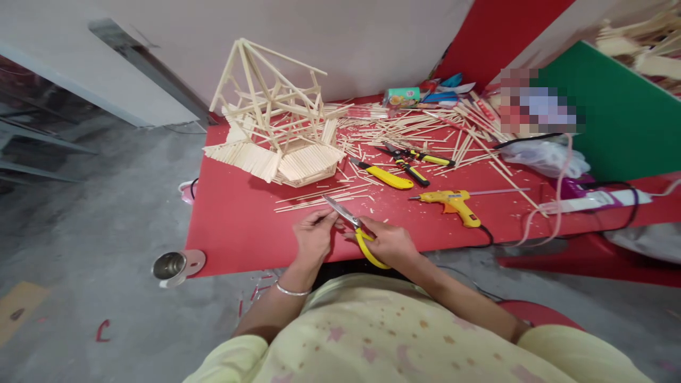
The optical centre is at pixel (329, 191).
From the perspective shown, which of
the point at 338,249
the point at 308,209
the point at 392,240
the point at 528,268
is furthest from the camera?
the point at 528,268

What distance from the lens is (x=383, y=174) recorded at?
0.41m

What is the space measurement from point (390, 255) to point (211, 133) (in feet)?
2.25

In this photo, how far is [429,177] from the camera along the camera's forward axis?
1.382ft

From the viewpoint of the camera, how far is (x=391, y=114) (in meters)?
0.49

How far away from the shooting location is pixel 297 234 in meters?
0.29

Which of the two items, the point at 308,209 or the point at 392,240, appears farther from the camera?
the point at 308,209

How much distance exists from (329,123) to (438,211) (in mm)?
349

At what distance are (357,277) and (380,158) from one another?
40.2 centimetres

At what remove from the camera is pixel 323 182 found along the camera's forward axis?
1.433 ft

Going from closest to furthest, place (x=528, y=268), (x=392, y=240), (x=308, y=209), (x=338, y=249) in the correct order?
1. (x=392, y=240)
2. (x=338, y=249)
3. (x=308, y=209)
4. (x=528, y=268)

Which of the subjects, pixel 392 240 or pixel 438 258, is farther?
pixel 438 258

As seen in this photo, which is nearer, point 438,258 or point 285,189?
point 285,189

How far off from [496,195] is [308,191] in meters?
0.45

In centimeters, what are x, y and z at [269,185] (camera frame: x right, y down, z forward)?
(-16.2, -2.2, 45.4)

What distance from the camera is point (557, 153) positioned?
35.5 cm

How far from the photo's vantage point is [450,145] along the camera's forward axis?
0.46m

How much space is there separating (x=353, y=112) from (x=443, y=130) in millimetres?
269

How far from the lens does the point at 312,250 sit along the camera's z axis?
0.907ft

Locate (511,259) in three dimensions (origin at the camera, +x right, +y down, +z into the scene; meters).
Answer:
(0.995, 0.491, 0.913)

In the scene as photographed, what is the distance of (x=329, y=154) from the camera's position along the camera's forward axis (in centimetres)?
28.8

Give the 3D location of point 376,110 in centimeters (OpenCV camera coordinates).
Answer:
(14.0, -31.8, 49.4)

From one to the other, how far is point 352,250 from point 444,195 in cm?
26.3
